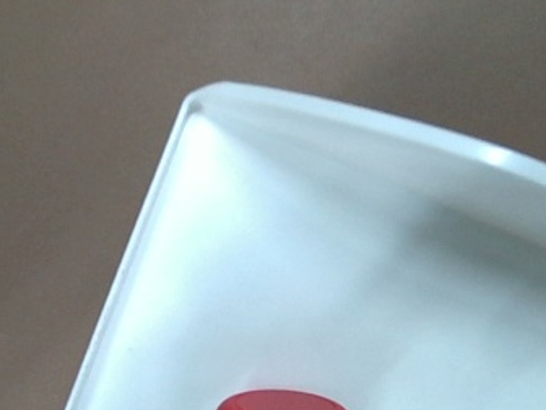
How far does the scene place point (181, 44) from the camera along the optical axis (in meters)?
0.346

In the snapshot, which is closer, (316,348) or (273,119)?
(273,119)

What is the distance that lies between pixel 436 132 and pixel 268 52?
0.218 metres

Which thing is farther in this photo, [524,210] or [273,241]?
[273,241]

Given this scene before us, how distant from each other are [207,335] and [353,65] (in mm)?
211

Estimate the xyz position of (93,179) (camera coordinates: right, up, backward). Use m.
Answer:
(-0.097, 0.013, -0.338)

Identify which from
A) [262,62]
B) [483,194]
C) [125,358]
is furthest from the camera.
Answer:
[262,62]

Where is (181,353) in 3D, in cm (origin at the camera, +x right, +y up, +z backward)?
(-2.8, -4.6, -19.0)

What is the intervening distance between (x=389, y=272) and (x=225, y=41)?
0.646 feet

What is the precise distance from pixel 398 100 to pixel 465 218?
7.08 inches

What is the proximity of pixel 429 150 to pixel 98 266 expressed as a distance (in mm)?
234

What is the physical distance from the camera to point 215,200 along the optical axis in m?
0.190

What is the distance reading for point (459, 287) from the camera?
0.199 m

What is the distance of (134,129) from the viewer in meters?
0.342

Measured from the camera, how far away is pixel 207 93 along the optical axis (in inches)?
7.12

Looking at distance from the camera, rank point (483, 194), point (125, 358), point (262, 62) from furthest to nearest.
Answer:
point (262, 62), point (125, 358), point (483, 194)

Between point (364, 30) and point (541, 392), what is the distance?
8.69 inches

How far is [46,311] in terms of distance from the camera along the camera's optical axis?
0.332m

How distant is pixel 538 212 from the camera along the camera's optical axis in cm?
16.5

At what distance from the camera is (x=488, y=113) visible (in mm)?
360

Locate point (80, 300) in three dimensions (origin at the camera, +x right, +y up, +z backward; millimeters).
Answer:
(-104, -51, -334)

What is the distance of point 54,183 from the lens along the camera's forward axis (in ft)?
1.103

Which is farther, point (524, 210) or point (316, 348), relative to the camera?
point (316, 348)
